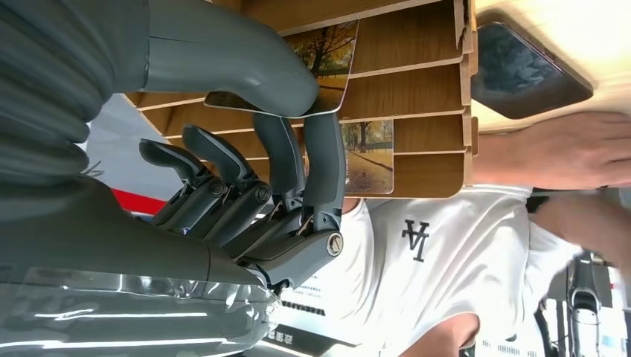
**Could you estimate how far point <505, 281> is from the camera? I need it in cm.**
45.6 cm

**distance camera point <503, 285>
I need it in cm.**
45.6 cm

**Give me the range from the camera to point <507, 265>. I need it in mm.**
457 mm

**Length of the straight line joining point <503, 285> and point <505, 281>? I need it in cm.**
0.6 cm

